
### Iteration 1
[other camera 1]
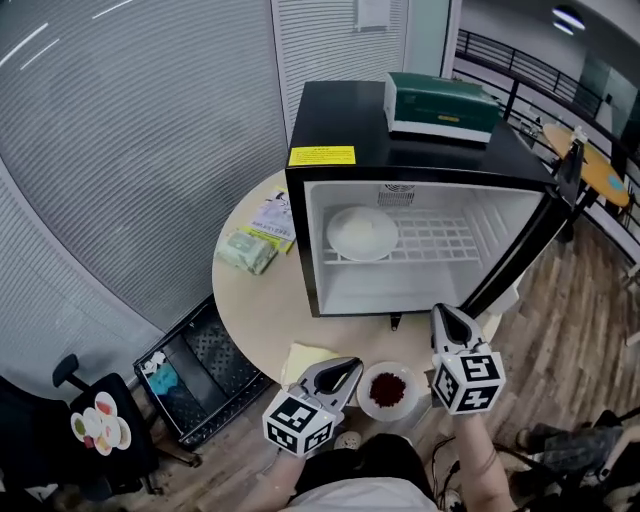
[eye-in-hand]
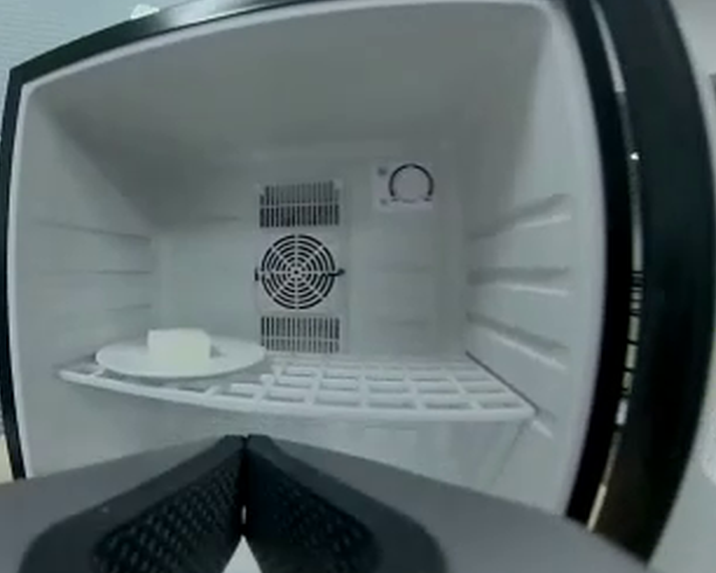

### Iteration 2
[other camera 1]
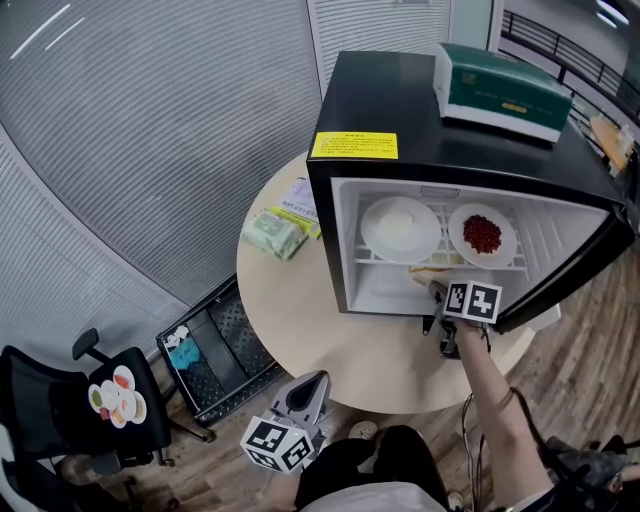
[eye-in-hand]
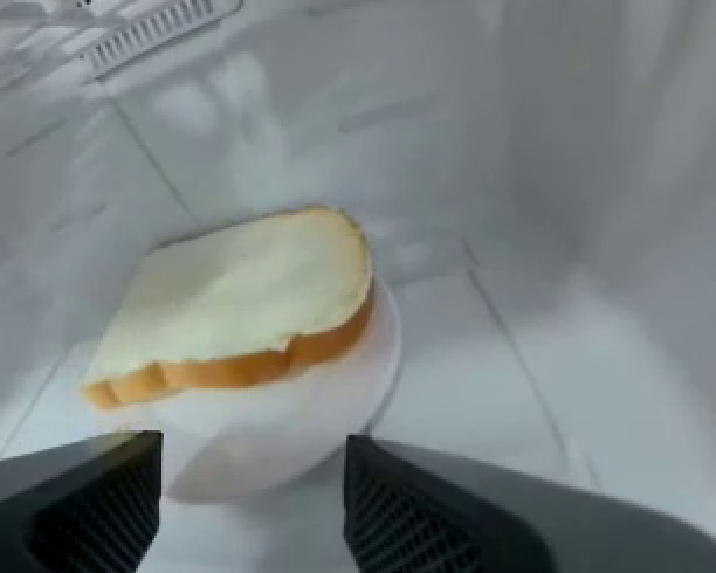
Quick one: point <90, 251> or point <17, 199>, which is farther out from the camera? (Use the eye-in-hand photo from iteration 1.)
Point <90, 251>, it's more distant.

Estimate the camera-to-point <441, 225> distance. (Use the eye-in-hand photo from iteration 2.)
That's 20.9 cm.

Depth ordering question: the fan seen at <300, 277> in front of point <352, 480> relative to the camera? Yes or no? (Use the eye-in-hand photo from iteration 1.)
No.

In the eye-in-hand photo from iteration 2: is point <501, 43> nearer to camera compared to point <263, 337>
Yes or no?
No.

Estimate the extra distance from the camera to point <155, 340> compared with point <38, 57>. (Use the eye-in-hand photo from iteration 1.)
It's 11.8 cm farther away.

